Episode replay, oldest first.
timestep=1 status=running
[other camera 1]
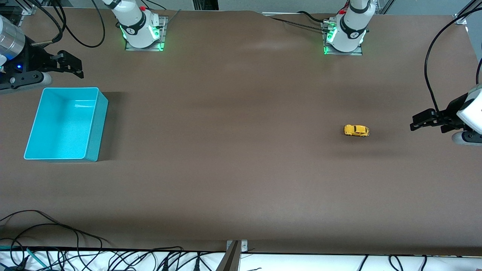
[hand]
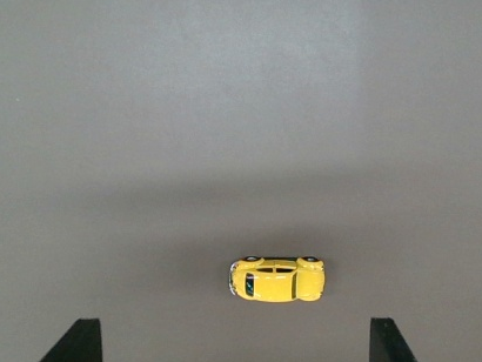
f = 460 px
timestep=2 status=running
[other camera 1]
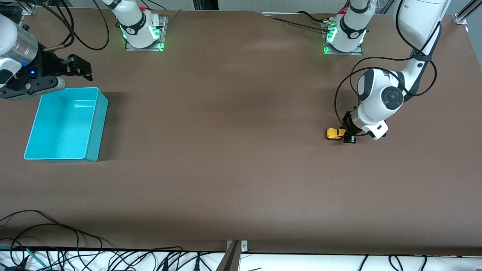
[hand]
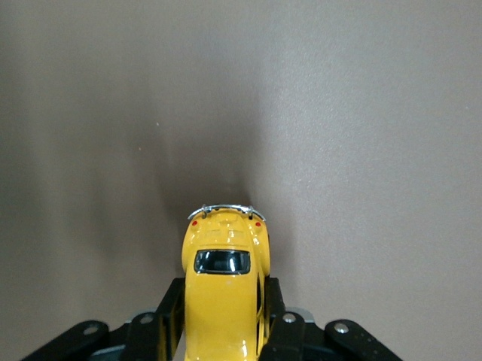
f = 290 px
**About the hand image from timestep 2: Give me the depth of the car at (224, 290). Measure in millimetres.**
130mm.

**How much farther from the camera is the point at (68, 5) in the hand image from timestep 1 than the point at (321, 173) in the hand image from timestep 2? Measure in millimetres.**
314mm.

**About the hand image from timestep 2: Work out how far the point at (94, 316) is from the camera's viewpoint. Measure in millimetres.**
197mm.

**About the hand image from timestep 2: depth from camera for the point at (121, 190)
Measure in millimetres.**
182mm.

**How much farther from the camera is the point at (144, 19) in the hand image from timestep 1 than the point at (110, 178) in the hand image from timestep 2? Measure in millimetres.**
314mm.

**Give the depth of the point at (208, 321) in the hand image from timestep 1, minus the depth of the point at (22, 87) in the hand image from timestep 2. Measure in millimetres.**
380mm.

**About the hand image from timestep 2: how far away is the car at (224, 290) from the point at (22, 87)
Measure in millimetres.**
167mm.

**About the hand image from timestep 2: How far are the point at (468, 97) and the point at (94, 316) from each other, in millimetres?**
274mm.

